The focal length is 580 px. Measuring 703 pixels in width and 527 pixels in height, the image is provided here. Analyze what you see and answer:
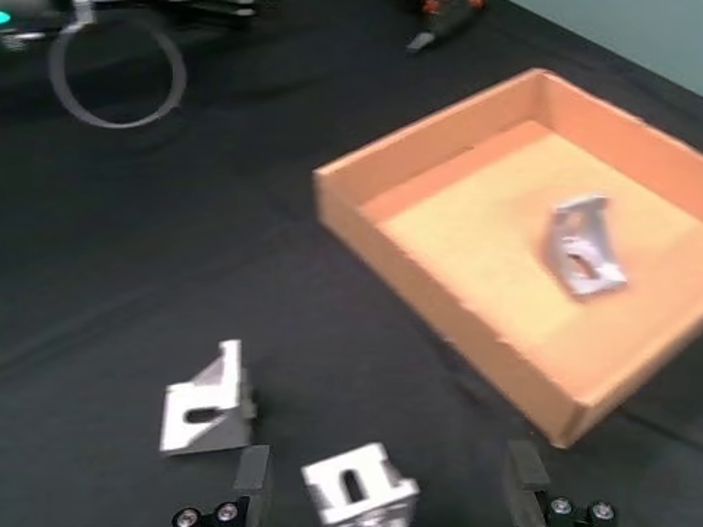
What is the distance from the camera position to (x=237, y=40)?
1.769ft

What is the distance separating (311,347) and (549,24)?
42.6 cm

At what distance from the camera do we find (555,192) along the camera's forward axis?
1.288 ft

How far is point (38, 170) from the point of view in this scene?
1.356 feet

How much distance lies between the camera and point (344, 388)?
29.4cm

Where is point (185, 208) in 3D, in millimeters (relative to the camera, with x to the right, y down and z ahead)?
(-111, -37, 386)

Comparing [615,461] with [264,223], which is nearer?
[615,461]

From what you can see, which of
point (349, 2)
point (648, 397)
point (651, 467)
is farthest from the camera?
point (349, 2)

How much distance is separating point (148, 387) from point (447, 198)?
0.724 feet

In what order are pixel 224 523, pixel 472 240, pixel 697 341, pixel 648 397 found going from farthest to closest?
pixel 472 240 > pixel 697 341 > pixel 648 397 > pixel 224 523

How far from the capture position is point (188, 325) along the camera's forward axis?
32.1 cm

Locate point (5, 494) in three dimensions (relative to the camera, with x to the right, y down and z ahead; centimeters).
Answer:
(-15.9, 10.6, 25.9)

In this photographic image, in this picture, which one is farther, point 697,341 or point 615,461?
point 697,341

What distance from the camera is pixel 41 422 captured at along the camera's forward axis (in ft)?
0.927

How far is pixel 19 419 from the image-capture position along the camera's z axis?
283 mm

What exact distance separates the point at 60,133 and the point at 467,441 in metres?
0.376

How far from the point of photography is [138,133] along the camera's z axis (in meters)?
0.443

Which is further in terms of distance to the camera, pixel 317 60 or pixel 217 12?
pixel 317 60

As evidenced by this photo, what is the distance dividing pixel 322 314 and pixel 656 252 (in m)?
0.209

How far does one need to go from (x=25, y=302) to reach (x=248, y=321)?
0.439 feet

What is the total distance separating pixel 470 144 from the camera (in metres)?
0.423

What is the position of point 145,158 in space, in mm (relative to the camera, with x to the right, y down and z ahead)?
(-151, -77, 422)

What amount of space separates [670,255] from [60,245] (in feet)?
1.250
